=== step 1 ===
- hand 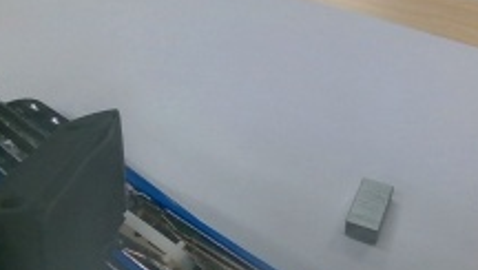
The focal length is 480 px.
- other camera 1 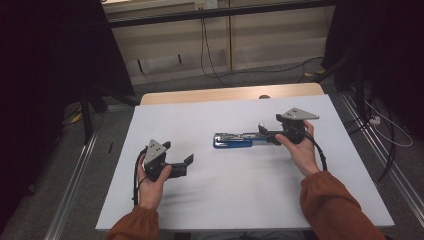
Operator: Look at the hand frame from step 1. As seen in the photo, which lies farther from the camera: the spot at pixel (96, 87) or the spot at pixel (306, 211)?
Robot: spot at pixel (96, 87)
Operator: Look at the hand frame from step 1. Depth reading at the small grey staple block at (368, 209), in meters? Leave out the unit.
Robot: 0.187
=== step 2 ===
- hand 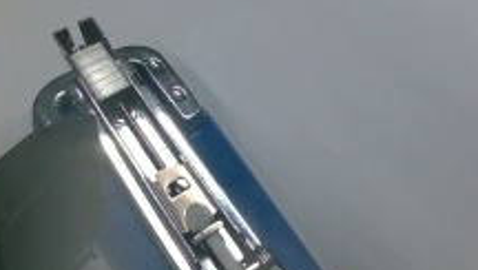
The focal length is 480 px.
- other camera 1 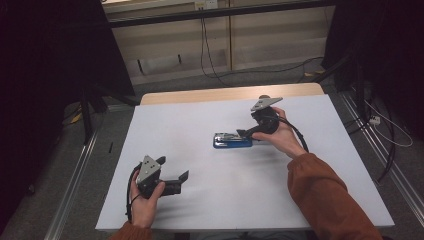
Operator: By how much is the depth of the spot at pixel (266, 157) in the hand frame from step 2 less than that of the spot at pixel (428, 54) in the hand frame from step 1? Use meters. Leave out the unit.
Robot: 0.086
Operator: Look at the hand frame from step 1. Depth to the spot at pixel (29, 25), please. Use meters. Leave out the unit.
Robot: 0.330
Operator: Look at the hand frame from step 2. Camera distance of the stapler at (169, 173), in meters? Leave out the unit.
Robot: 0.145
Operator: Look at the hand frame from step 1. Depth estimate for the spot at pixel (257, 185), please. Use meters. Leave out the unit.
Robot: 0.209
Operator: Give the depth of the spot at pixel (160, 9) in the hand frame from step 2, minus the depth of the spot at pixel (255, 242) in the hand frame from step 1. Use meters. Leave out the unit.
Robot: 0.040
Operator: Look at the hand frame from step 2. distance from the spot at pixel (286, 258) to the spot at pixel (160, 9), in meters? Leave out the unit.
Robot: 0.136
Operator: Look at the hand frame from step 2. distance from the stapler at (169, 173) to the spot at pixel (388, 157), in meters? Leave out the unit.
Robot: 0.084
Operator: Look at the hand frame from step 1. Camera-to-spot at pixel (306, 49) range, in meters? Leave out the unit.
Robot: 0.281
